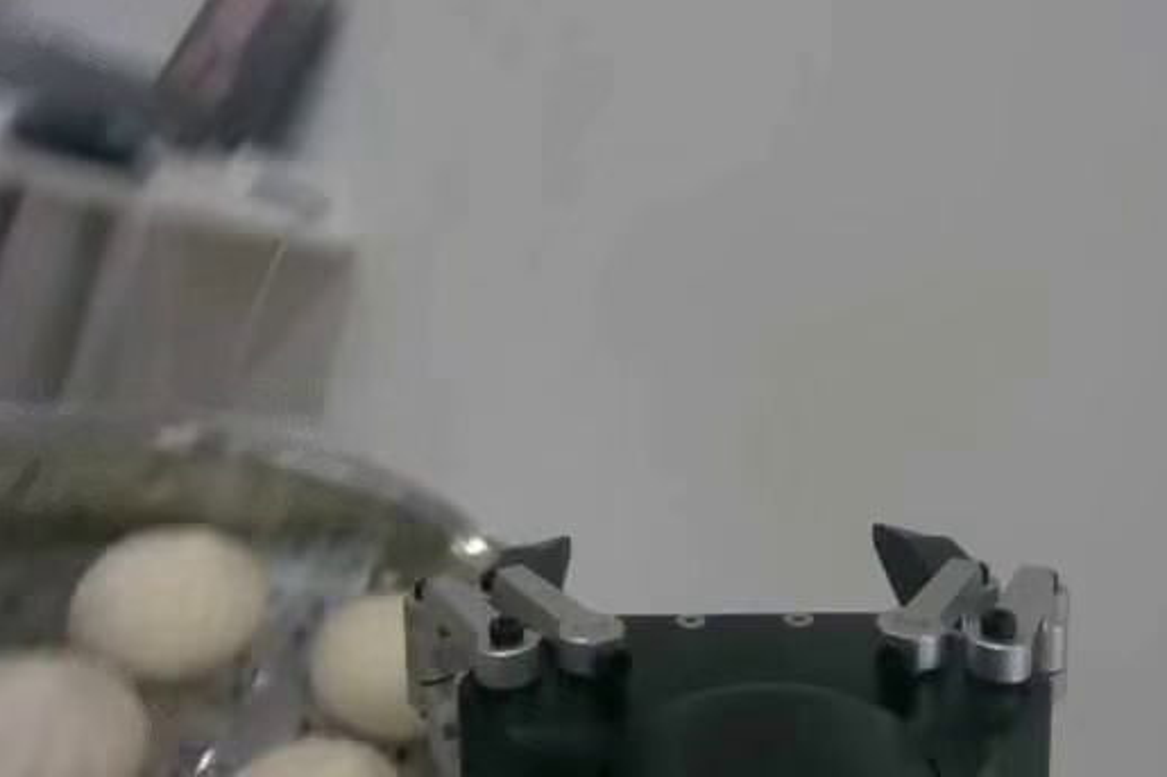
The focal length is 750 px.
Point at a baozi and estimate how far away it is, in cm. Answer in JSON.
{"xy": [168, 603], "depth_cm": 32.4}
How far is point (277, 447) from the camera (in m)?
0.404
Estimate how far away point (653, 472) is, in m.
0.595
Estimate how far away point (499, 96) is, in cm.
75.9
